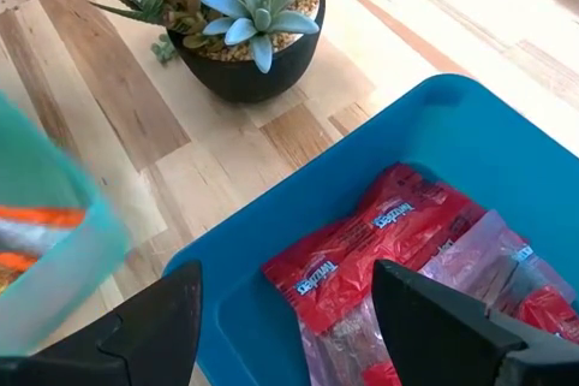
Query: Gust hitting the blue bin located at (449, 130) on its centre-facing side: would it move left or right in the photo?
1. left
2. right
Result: 2.
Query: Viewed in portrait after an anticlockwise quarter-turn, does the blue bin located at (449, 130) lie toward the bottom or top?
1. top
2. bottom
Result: 1.
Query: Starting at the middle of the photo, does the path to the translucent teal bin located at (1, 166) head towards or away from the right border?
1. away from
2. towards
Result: 1.
